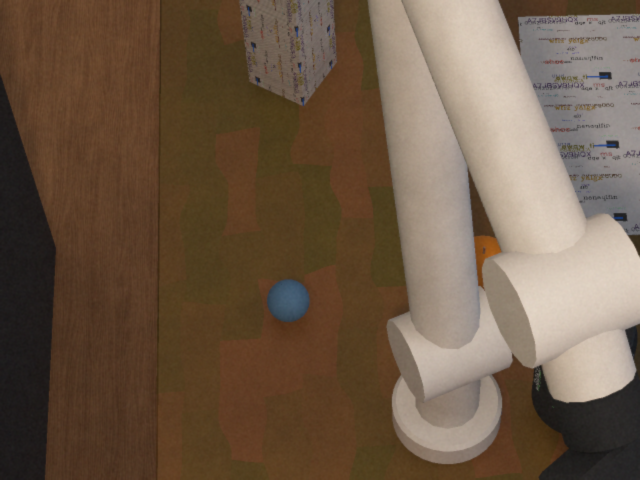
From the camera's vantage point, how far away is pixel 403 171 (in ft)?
4.450

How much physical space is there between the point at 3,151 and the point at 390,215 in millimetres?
859

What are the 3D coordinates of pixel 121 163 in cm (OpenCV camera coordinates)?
(-34.2, -13.2, 295.1)

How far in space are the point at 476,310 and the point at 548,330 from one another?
0.366m

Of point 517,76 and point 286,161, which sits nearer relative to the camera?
point 517,76

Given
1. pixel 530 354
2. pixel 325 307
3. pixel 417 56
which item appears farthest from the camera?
pixel 325 307

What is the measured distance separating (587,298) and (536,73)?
0.795 metres

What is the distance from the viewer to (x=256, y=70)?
1.872 metres

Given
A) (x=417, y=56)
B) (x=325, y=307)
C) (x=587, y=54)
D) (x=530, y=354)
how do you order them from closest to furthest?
1. (x=530, y=354)
2. (x=417, y=56)
3. (x=325, y=307)
4. (x=587, y=54)

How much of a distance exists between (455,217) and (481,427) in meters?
0.298

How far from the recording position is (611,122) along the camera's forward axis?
1.845 m

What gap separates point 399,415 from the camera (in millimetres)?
1624

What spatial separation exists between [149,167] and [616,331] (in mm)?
1866

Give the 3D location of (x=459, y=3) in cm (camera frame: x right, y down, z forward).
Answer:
(9.3, -15.8, 114.4)

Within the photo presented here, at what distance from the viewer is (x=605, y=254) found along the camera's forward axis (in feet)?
3.714

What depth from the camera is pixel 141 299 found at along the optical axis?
9.179 ft

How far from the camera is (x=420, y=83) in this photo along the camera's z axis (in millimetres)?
1282

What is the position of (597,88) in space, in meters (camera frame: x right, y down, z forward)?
(0.303, -0.166, 1.872)

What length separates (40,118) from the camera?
301.3 cm

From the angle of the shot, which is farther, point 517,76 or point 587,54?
point 587,54

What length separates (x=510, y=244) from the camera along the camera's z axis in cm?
114.9

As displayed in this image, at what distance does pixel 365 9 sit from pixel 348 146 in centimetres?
19.4
